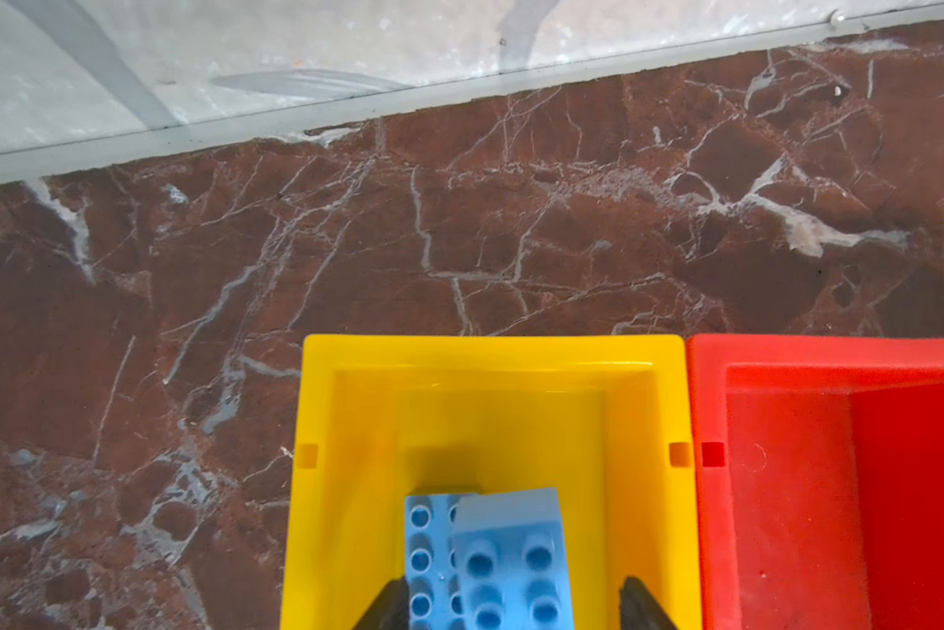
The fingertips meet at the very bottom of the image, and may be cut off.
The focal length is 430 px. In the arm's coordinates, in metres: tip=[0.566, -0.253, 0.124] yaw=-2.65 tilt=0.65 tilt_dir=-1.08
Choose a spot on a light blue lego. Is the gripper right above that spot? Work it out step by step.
Light blue lego: at (510, 547)
Going straight down, the gripper lands at: (511, 571)
Error right in the image ~ 0.000 m
Error up in the image ~ 0.006 m
Image right, in the arm's axes = (cos(yaw), sin(yaw)) = (cos(-2.65), sin(-2.65)) = (-0.882, -0.472)
Image up, in the arm's axes = (-sin(yaw), cos(yaw)) = (0.472, -0.882)
Move = error right * image right + error up * image up = 0.000 * (-0.882, -0.472) + 0.006 * (0.472, -0.882) = (0.003, -0.005) m
New position = tip + move = (0.566, -0.253) + (0.003, -0.005) = (0.569, -0.258) m
Distance to move = sqrt(0.003**2 + (-0.005)**2) = 0.006 m
Lined up (within 0.02 m)? 0.006 < 0.02, so yes
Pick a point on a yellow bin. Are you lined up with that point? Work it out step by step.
Yellow bin: at (497, 416)
Going straight down, the gripper lands at: (511, 571)
Error right in the image ~ -0.006 m
Error up in the image ~ 0.046 m
Image right, in the arm's axes = (cos(yaw), sin(yaw)) = (cos(-2.65), sin(-2.65)) = (-0.882, -0.472)
Image up, in the arm's axes = (-sin(yaw), cos(yaw)) = (0.472, -0.882)
Move = error right * image right + error up * image up = -0.006 * (-0.882, -0.472) + 0.046 * (0.472, -0.882) = (0.027, -0.038) m
New position = tip + move = (0.566, -0.253) + (0.027, -0.038) = (0.593, -0.291) m
Distance to move = sqrt(0.027**2 + (-0.038)**2) = 0.047 m
Lined up (within 0.02 m)? 0.047 >= 0.02, so no
